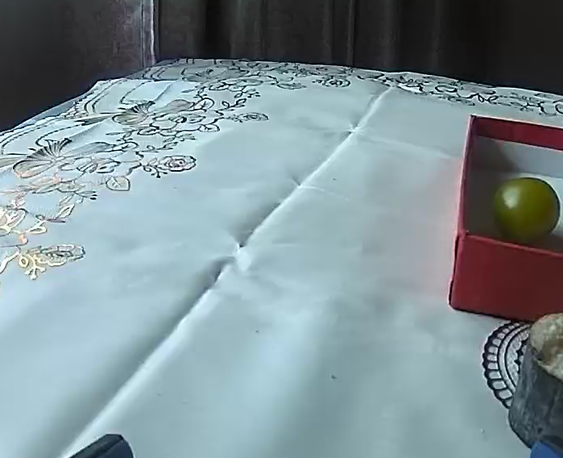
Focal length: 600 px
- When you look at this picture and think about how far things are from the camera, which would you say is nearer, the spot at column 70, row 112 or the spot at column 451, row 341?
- The spot at column 451, row 341
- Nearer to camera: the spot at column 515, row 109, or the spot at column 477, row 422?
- The spot at column 477, row 422
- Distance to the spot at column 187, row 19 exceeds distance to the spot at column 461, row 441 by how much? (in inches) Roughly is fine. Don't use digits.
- Twenty-two inches
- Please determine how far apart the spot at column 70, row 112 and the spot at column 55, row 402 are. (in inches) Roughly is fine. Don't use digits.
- Fifteen inches
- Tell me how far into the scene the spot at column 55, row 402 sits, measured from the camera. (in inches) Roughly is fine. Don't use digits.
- Seven inches
